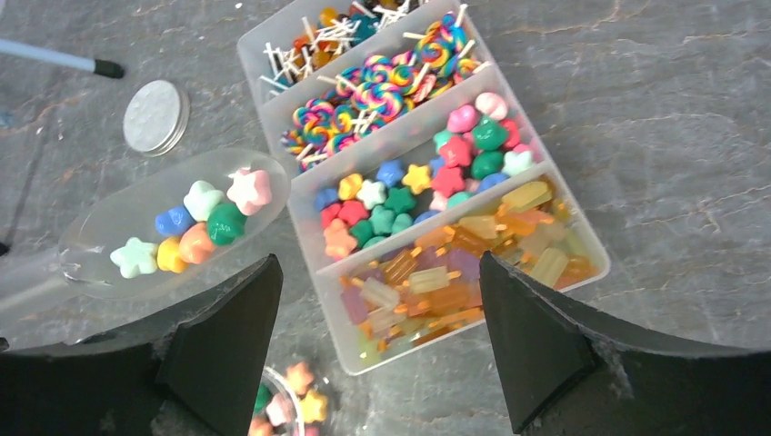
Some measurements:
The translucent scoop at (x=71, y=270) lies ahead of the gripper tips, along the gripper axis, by two centimetres.
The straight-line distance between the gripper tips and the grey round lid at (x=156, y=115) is thirty-eight centimetres.
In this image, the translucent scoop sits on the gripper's left.
